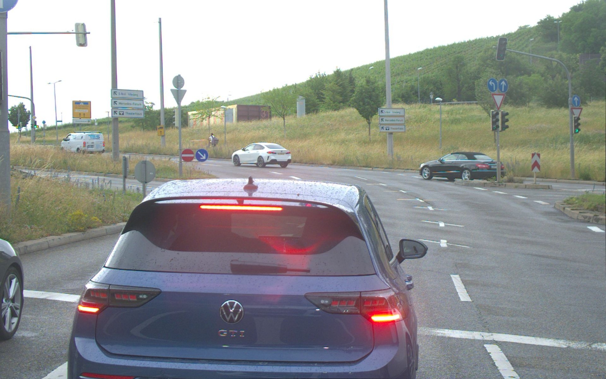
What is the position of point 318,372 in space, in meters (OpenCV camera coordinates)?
(0.08, 0.83, 4.82)

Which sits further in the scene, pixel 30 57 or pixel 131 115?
pixel 131 115

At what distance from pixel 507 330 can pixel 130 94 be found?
49.7m

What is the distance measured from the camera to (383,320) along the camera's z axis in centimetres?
489

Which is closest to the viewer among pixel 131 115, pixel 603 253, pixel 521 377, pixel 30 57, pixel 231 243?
pixel 231 243

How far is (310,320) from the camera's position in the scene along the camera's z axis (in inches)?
191

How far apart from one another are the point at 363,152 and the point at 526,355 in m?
63.8

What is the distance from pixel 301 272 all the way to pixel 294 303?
180mm

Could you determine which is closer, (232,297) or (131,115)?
(232,297)

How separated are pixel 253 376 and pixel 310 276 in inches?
20.2

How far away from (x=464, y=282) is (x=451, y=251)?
4419 mm

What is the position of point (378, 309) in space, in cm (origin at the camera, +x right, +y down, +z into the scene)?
(35, 56, 493)

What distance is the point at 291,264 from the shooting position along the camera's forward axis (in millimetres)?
5033

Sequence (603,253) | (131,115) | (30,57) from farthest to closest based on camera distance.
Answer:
(131,115) → (603,253) → (30,57)

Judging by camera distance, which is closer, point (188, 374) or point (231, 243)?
point (188, 374)

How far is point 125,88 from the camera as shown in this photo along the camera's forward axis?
58.3 metres

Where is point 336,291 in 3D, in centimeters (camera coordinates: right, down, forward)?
(16, 47, 487)

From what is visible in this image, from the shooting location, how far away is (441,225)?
1001 inches

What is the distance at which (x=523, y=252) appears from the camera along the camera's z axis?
19261 mm

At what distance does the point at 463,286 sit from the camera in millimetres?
14380

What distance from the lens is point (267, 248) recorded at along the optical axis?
5064 millimetres

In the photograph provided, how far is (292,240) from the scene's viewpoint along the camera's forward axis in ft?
16.9

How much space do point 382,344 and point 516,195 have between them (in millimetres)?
32222
